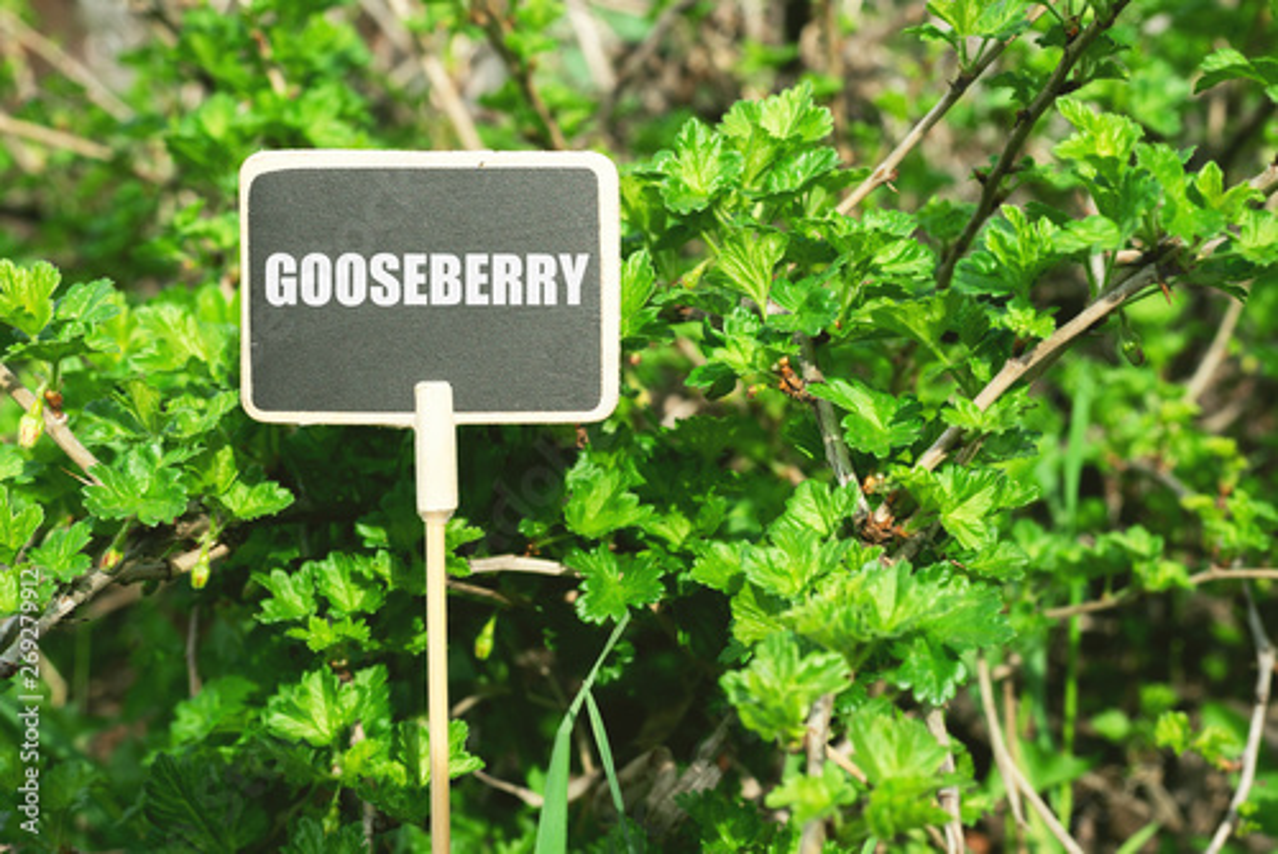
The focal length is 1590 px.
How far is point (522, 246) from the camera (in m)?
0.44
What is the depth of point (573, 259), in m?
0.44
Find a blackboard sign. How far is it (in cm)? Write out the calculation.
Pixel: (428, 285)
Edge pixels: (244, 285), (619, 287)
Apparent size = sqrt((619 - 244)**2 + (287 - 285)**2) = 375 px
Physical size ~ 10.4 cm
Distance from the camera = focal length * physical size / apparent size = 1590 * 10.4 / 375 = 44.1 cm
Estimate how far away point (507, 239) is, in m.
0.44
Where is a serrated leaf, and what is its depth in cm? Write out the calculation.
Pixel: (783, 686)
Edge pixels: (739, 712), (839, 655)
Apparent size = sqrt((839 - 739)**2 + (712 - 655)**2) = 115 px
Physical size ~ 2.7 cm
Distance from the camera = focal length * physical size / apparent size = 1590 * 2.7 / 115 = 37.3 cm
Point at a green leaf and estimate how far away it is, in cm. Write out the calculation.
Pixel: (967, 499)
Edge pixels: (900, 479), (1028, 502)
Apparent size = sqrt((1028 - 900)**2 + (502 - 479)**2) = 130 px
Physical size ~ 3.4 cm
Distance from the camera = focal length * physical size / apparent size = 1590 * 3.4 / 130 = 41.6 cm
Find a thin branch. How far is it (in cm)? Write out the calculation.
Pixel: (831, 430)
Edge pixels: (798, 336), (860, 522)
Apparent size = sqrt((860 - 798)**2 + (522 - 336)**2) = 196 px
Physical size ~ 5.5 cm
Distance from the camera = focal length * physical size / apparent size = 1590 * 5.5 / 196 = 44.6 cm
